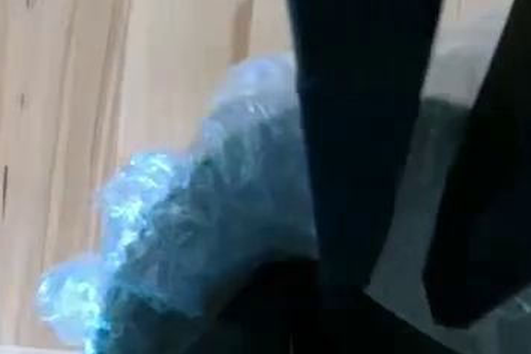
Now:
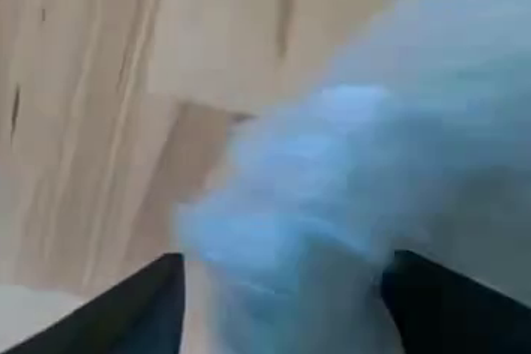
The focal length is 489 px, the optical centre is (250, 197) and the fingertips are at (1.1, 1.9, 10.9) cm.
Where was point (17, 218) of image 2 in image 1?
[11, 283]
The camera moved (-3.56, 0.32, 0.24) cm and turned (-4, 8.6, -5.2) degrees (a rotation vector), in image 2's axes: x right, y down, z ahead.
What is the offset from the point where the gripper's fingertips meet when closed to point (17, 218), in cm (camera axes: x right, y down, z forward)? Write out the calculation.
Match in image 1: (11, 283)
Lens distortion: small
Corrected for the turn = (11, 283) rotated by (4, -8.6, 5.2) degrees = (-91, 227)
Parallax in x = -91 − 17 = -108 px
Pixels from centre = -91 − 250 = -341 px
Depth = (focal length × move right − pixels from centre × move ahead) / parallax = (489 × (-3.56) − (-341) × 0.24) / (-108) = (-1740.84 − (-81.84)) / (-108) = -1659 / (-108) = 15.4 cm
Right of the camera = (x − centre x) × depth / focal length = (17 − 250) × 15.4 / 489 = -7.3 cm
Down from the camera = (y − centre y) × depth / focal length = (218 − 197) × 15.4 / 489 = 0.7 cm
From the fingertips = (right, down, depth) − fingertips = (-7.3, 0.7, 15.4) − (1.1, 1.9, 10.9) = (-8.4, -1.2, 4.5) cm
Is that point where the fingertips would close? no
